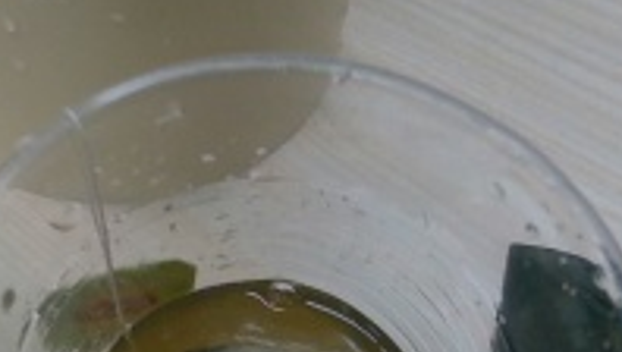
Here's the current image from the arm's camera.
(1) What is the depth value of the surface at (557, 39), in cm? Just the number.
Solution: 24.1
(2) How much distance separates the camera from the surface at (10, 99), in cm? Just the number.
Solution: 15.3
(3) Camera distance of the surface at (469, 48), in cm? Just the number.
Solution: 23.5
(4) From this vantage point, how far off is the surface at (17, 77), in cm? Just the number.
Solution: 14.6
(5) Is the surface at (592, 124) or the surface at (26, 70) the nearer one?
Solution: surface at (26, 70)
